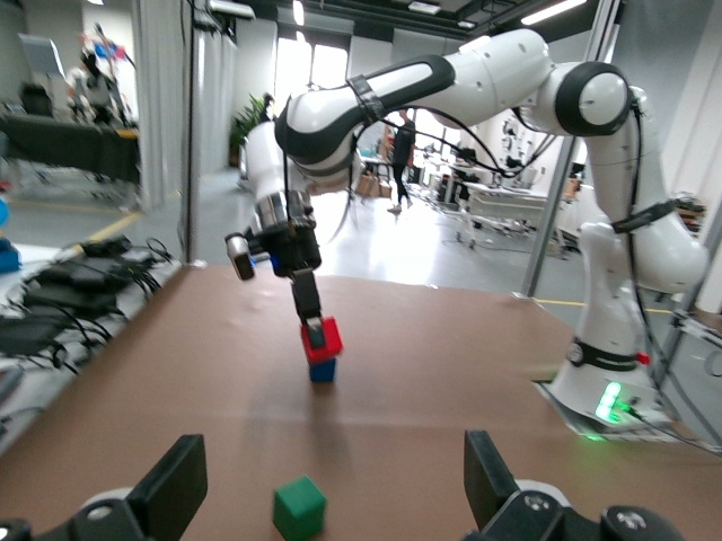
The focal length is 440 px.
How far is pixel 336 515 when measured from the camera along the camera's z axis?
1.936ft

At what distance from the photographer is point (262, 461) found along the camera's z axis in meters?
0.65

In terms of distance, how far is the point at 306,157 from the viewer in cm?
58.0

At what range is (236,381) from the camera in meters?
0.83

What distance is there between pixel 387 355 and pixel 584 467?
17.79 inches

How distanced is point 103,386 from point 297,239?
45.4cm

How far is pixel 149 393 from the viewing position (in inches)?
30.05

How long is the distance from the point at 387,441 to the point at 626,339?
515 millimetres

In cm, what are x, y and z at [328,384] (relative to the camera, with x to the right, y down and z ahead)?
(-7.2, 21.9, 87.5)

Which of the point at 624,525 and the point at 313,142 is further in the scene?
the point at 313,142

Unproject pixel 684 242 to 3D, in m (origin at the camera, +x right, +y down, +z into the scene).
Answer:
(0.544, -0.056, 0.738)

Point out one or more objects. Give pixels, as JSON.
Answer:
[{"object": "blue block", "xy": [322, 370]}]

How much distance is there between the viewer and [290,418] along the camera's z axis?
75.8 centimetres

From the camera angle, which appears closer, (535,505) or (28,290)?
(535,505)

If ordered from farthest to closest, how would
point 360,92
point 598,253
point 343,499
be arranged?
point 598,253, point 343,499, point 360,92

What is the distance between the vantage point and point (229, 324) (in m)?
1.06

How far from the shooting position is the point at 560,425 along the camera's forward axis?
2.813 ft

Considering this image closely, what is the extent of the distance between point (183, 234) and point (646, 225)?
1228 millimetres
